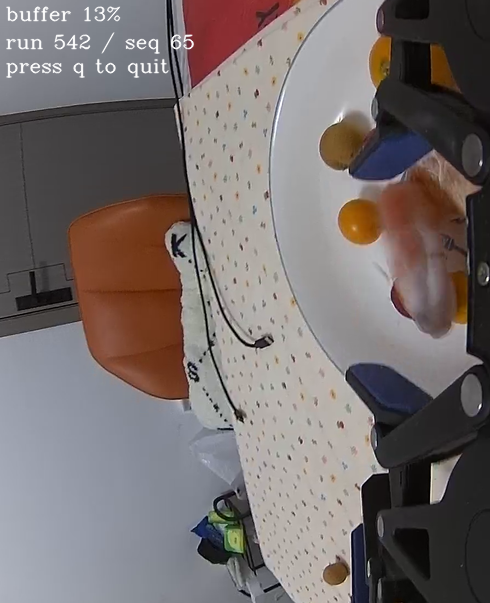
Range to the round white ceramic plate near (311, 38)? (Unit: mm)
180 mm
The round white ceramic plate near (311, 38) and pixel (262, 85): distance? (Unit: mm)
130 mm
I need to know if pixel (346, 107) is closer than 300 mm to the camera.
yes
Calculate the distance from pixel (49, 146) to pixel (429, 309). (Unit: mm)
1685 mm
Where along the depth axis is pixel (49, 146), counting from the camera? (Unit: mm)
1449 mm
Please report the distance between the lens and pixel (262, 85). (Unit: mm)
302 mm
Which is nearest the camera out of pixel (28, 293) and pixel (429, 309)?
pixel (429, 309)
